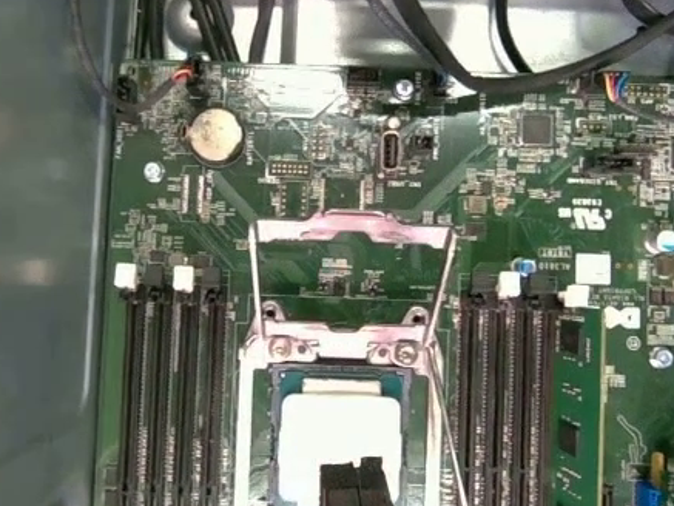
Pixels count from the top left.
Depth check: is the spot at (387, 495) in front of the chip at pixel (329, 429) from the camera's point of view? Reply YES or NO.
YES.
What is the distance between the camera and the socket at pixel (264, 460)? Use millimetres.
It's about 225 millimetres away.
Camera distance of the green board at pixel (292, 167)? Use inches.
9.2 inches.
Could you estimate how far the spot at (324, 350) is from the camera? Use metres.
0.225 metres or so.
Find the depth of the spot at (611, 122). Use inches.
9.4 inches.
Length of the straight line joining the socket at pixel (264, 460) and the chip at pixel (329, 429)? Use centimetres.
2.8 centimetres or so.
